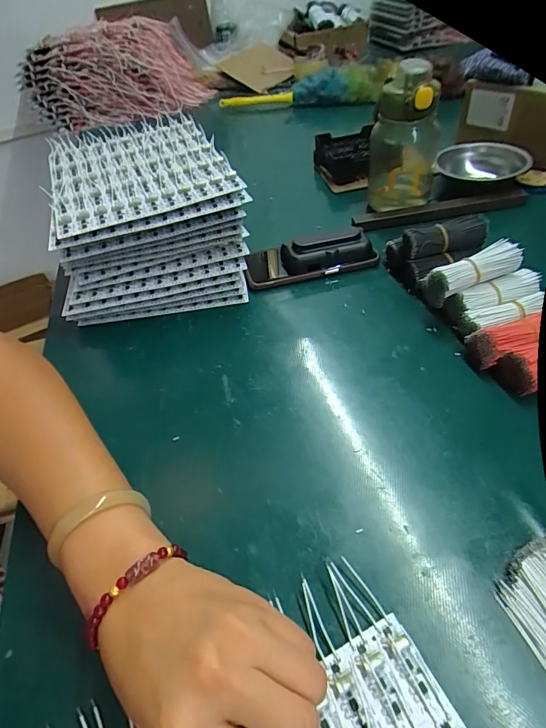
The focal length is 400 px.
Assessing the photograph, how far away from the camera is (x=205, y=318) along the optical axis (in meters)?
0.46

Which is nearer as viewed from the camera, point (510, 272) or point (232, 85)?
point (510, 272)

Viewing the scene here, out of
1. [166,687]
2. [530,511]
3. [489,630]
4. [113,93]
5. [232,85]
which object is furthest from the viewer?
[232,85]

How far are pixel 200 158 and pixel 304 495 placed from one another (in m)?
0.41

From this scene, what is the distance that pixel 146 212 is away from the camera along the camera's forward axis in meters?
0.41

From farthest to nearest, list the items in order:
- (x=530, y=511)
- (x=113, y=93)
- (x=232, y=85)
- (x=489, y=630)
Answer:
(x=232, y=85)
(x=113, y=93)
(x=530, y=511)
(x=489, y=630)

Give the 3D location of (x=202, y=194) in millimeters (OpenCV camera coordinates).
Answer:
(-75, -181, 426)

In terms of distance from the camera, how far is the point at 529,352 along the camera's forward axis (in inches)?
13.05

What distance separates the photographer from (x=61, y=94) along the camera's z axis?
3.103 feet

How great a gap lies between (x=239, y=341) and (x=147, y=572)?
0.25 metres

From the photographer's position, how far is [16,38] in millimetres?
866

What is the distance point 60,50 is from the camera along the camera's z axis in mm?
890

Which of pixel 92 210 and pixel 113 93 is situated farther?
pixel 113 93

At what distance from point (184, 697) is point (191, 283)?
0.37m

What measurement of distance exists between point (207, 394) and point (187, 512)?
11.5cm

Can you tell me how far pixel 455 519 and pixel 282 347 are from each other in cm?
21.3

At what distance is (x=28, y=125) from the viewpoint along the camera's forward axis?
1024 mm

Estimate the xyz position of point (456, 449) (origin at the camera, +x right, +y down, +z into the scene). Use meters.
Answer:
(0.145, 0.068, 0.315)

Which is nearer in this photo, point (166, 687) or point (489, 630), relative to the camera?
point (166, 687)

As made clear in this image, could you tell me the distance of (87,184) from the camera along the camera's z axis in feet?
1.51

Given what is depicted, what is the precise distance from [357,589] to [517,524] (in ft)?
0.39

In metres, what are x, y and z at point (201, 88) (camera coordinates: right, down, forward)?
(-0.188, -0.726, 1.054)

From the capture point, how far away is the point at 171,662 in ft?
0.56
